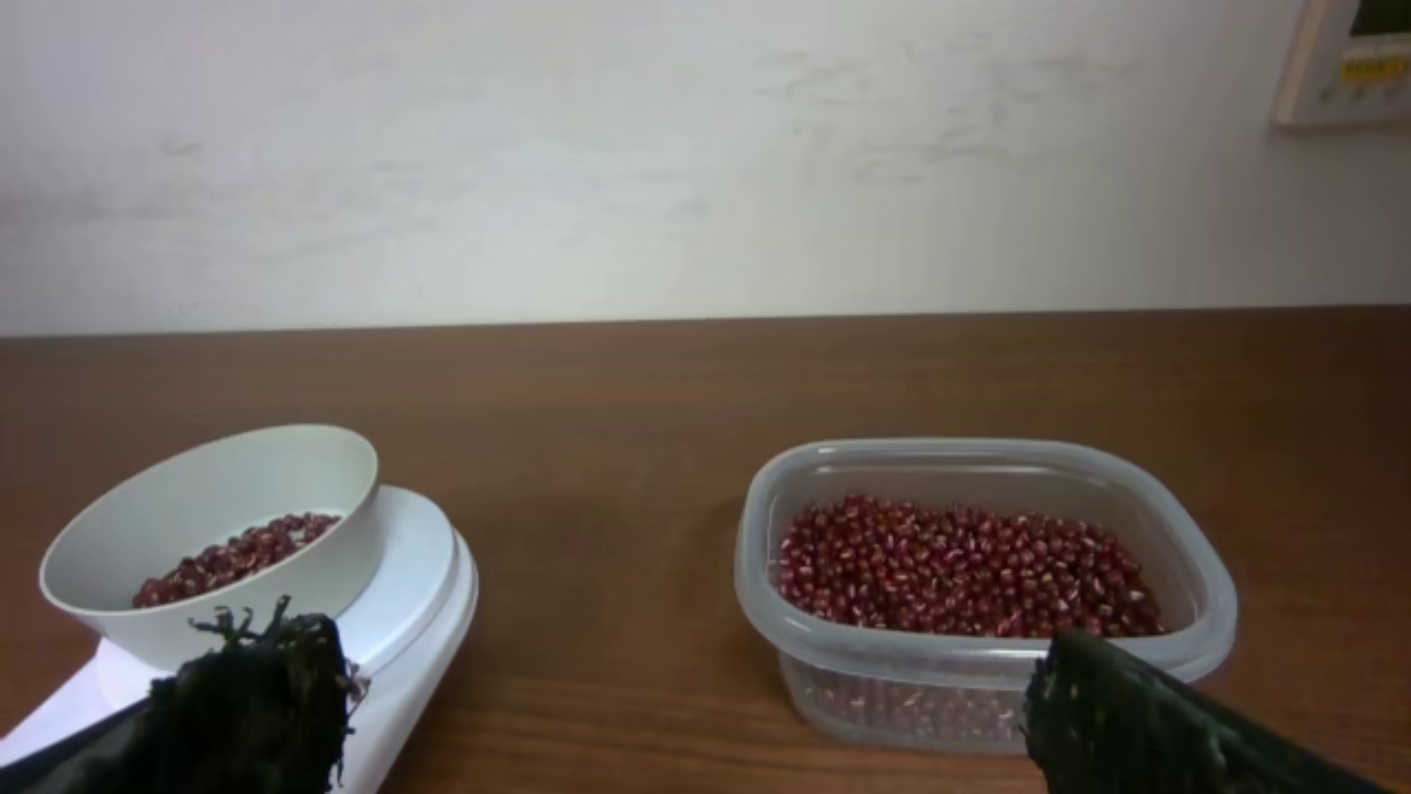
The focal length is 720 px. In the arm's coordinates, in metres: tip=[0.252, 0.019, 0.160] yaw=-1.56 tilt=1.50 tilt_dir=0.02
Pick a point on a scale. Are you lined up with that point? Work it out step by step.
Scale: pixel (408, 607)
Spot straight below the gripper: below the image
Offset right in the image ≈ -0.136 m
Offset up in the image ≈ 0.151 m
Image right, in the arm's axes = (cos(yaw), sin(yaw)) = (cos(-1.56), sin(-1.56)) = (0.011, -1.000)
Image up, in the arm's axes = (-sin(yaw), cos(yaw)) = (1.000, 0.011)
Move = offset right × image right + offset up × image up = -0.136 × (0.011, -1.000) + 0.151 × (1.000, 0.011) = (0.150, 0.138) m
Goal = tip + move = (0.252, 0.019) + (0.150, 0.138) = (0.402, 0.157) m
Distance to move = √(0.150² + 0.138²) = 0.204 m
Lined up (within 0.02 m)? 0.204 ≥ 0.02, so no
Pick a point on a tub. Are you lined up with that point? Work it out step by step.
Tub: pixel (984, 660)
Spot straight below the gripper: below the image
Offset right in the image ≈ 0.075 m
Offset up in the image ≈ 0.081 m
Image right, in the arm's axes = (cos(yaw), sin(yaw)) = (cos(-1.56), sin(-1.56)) = (0.011, -1.000)
Image up, in the arm's axes = (-sin(yaw), cos(yaw)) = (1.000, 0.011)
Move = offset right × image right + offset up × image up = 0.075 × (0.011, -1.000) + 0.081 × (1.000, 0.011) = (0.082, -0.074) m
Goal = tip + move = (0.252, 0.019) + (0.082, -0.074) = (0.334, -0.055) m
Distance to move = √(0.082² + (-0.074)²) = 0.110 m
Lined up (within 0.02 m)? 0.110 ≥ 0.02, so no
